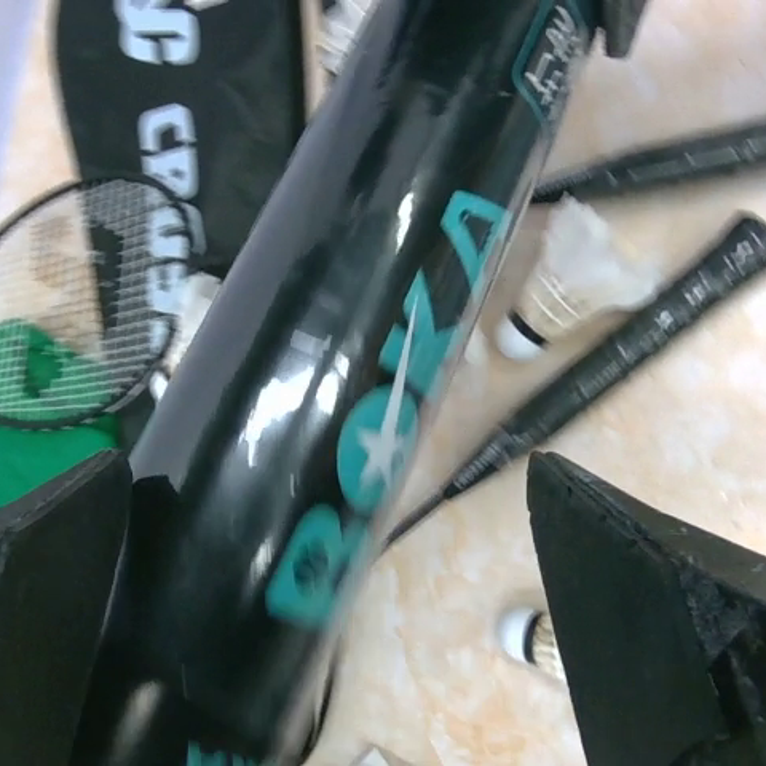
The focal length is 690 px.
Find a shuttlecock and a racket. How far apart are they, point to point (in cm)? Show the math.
Shuttlecock: pixel (586, 283), depth ≈ 33.1 cm
Racket: pixel (64, 307), depth ≈ 51.4 cm
Difference in the image plane ≈ 32.1 cm
Depth difference = 51.4 − 33.1 = 18.3 cm
Distance = √(difference in the image plane² + depth difference²) = √(32.1² + 18.3²) = 36.9 cm
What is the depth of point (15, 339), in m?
0.53
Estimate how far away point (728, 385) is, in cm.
33.9
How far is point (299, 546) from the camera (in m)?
0.14
